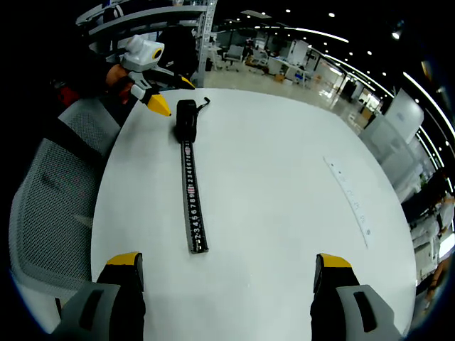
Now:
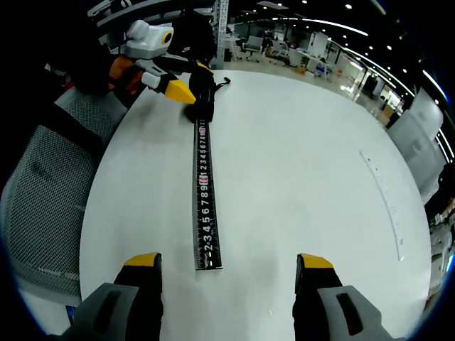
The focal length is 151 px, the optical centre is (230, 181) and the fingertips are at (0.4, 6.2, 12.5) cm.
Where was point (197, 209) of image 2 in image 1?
[188, 213]
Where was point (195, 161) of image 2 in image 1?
[184, 175]
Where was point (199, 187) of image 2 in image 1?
[188, 195]
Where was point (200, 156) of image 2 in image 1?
[187, 172]
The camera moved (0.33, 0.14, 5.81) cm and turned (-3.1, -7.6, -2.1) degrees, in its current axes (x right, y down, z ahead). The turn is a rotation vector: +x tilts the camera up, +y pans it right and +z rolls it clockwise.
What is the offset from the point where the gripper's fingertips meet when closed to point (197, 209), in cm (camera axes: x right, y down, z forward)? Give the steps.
Match in image 1: (188, 213)
Lens distortion: too large to triangulate
Depth by eye ≈ 15.9 cm
Right of the camera ≈ -3.6 cm
Down from the camera ≈ 3.1 cm
From the fingertips = (right, down, depth) − fingertips = (-3.6, 3.1, 15.9) − (0.4, 6.2, 12.5) = (-4.0, -3.1, 3.4) cm
Would the fingertips close on that exact spot? no
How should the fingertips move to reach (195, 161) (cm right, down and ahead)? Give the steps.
Match in image 1: (184, 175)
Lens distortion: too large to triangulate
Depth by eye ≈ 19.6 cm
Right of the camera = (x − centre x) × depth / focal length = (195 − 230) × 19.6 / 151 = -4.5 cm
Down from the camera = (y − centre y) × depth / focal length = (161 − 181) × 19.6 / 151 = -2.6 cm
From the fingertips = (right, down, depth) − fingertips = (-4.5, -2.6, 19.6) − (0.4, 6.2, 12.5) = (-4.9, -8.8, 7.1) cm
Would the fingertips close on that exact spot? no
